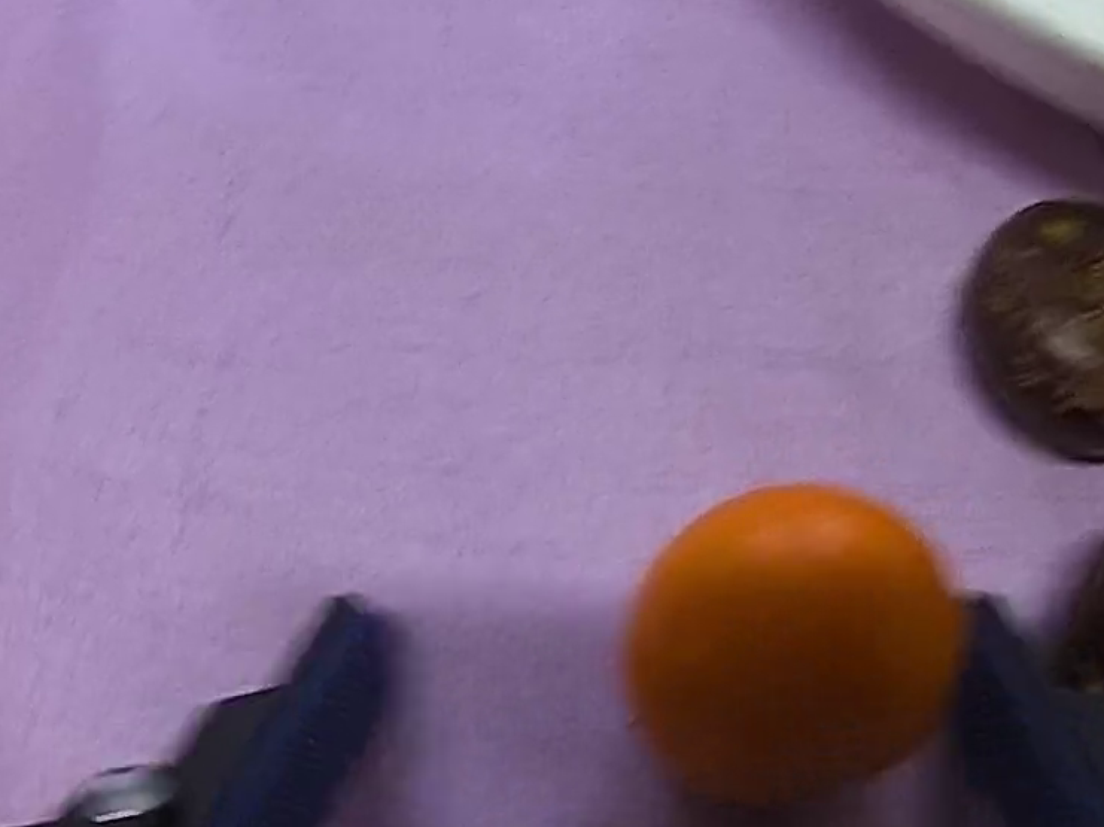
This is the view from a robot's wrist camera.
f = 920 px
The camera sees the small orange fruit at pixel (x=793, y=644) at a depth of 8.9cm.
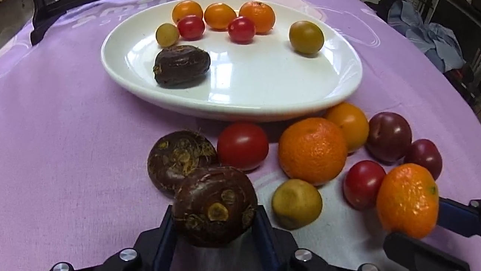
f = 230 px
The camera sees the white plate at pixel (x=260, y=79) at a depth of 19.1cm.
